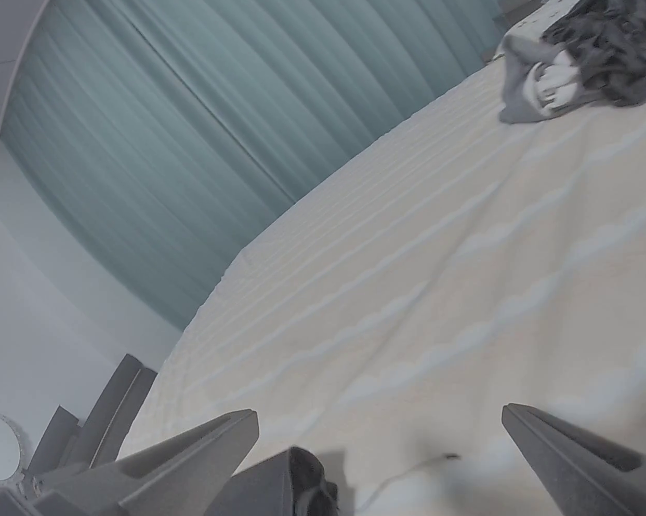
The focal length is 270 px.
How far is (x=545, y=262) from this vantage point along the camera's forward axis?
13.8 centimetres

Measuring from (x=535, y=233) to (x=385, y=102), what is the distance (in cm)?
139.2

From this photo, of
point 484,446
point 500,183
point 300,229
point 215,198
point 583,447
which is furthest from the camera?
point 215,198

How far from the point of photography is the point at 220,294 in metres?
0.968

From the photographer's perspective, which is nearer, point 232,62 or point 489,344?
point 489,344

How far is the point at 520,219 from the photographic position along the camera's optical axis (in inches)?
7.11

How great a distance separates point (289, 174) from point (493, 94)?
121.2 cm

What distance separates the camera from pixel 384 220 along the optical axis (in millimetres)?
380

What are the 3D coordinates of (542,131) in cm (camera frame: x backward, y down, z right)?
(-24.8, -16.4, 26.1)

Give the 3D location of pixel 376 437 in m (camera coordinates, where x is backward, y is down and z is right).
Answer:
(-0.144, 0.111, 0.030)

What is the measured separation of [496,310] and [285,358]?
0.748ft

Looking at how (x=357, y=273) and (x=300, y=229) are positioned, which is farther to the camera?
(x=300, y=229)

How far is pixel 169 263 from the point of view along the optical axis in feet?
6.446

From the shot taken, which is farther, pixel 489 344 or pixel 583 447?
pixel 489 344

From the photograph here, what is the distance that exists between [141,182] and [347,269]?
6.175 ft

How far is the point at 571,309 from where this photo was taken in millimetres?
106

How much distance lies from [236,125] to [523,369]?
166.1 cm

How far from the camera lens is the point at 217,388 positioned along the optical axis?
37.7 centimetres

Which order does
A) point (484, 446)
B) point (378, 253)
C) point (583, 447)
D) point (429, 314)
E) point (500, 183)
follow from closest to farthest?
1. point (583, 447)
2. point (484, 446)
3. point (429, 314)
4. point (500, 183)
5. point (378, 253)

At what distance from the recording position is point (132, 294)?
2143 mm

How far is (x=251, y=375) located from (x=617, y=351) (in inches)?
14.10

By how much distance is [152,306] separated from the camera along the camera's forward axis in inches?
87.71

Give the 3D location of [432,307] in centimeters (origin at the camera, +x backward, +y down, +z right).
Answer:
(-18.9, 3.7, 8.2)
